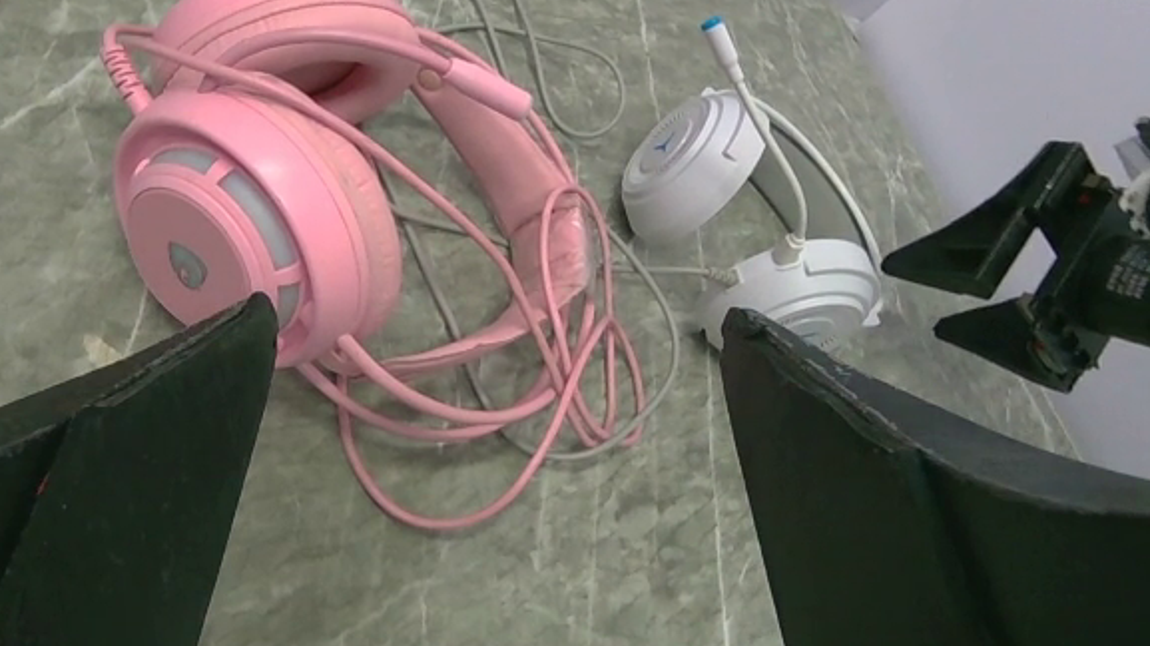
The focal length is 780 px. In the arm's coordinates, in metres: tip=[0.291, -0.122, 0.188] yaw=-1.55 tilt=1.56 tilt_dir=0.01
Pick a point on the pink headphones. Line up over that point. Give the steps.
Pink headphones: pixel (248, 192)
Going straight down, the gripper lands at: (229, 546)
Error right in the image: about -0.039 m (as if seen from straight overhead; perspective puts the point's pixel right of the landing spot)
Error up in the image: about 0.073 m
Image right, in the arm's axes = (cos(yaw), sin(yaw)) = (cos(-1.55), sin(-1.55)) = (0.021, -1.000)
Image up, in the arm's axes = (-sin(yaw), cos(yaw)) = (1.000, 0.021)
Move = error right * image right + error up * image up = -0.039 * (0.021, -1.000) + 0.073 * (1.000, 0.021) = (0.072, 0.041) m
Target = tip + move = (0.291, -0.122) + (0.072, 0.041) = (0.363, -0.081) m
Distance to move = sqrt(0.072^2 + 0.041^2) = 0.083 m
Already lined up (within 0.02 m)? 0.083 >= 0.02, so no
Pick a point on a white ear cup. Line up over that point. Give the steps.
White ear cup: pixel (704, 148)
Going straight down, the gripper lands at: (229, 546)
Error right in the image: about 0.168 m
Error up in the image: about 0.207 m
Image right, in the arm's axes = (cos(yaw), sin(yaw)) = (cos(-1.55), sin(-1.55)) = (0.021, -1.000)
Image up, in the arm's axes = (-sin(yaw), cos(yaw)) = (1.000, 0.021)
Move = error right * image right + error up * image up = 0.168 * (0.021, -1.000) + 0.207 * (1.000, 0.021) = (0.211, -0.164) m
Target = tip + move = (0.291, -0.122) + (0.211, -0.164) = (0.502, -0.286) m
Distance to move = sqrt(0.211^2 + (-0.164)^2) = 0.267 m
Already lined up (within 0.02 m)? 0.267 >= 0.02, so no
